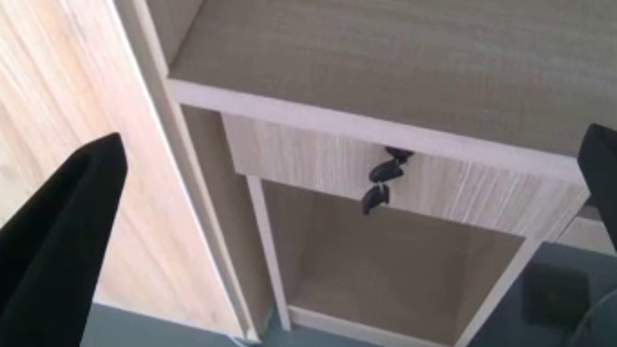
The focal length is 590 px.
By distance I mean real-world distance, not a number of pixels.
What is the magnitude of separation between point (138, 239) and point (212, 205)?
14.6cm

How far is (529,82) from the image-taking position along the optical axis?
1.423 feet

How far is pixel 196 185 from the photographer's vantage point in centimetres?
57.6

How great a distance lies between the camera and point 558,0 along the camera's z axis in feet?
1.56

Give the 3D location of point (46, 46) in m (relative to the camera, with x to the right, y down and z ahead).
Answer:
(-0.188, -0.091, 0.416)

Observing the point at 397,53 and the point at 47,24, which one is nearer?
the point at 47,24

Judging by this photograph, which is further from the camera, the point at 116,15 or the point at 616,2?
the point at 616,2

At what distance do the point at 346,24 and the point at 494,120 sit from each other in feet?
0.45

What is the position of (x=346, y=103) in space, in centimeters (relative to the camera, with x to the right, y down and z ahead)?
(2.7, -4.9, 42.4)

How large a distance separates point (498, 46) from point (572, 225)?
0.17 m

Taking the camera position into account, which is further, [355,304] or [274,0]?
[355,304]

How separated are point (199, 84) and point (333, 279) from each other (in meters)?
0.62

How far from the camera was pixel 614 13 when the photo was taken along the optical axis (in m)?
0.47

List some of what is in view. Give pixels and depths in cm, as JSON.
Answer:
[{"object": "keyed drawer", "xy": [382, 179], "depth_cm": 46.3}]

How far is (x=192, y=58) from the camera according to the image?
44.9 cm

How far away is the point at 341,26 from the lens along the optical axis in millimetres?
464

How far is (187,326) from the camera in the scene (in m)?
1.10

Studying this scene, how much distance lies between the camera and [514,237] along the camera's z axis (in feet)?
2.07
